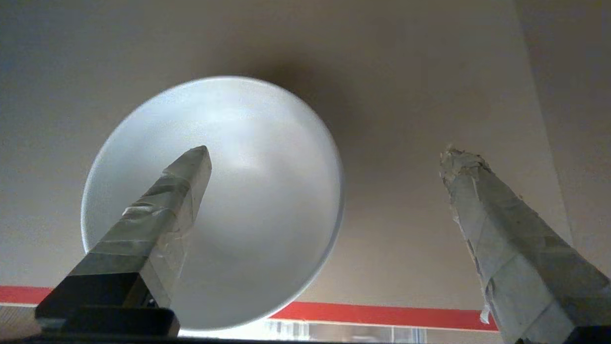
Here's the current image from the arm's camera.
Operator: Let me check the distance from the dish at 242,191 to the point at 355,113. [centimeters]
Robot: Estimated: 9 cm.
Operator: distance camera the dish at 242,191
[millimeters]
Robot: The depth is 189 mm.
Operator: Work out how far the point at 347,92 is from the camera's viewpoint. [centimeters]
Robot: Maybe 23 cm.
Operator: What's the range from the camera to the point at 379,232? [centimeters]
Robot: The depth is 19 cm.
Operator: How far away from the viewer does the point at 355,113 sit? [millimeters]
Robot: I'd say 220 mm.
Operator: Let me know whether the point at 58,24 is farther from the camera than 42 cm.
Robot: no
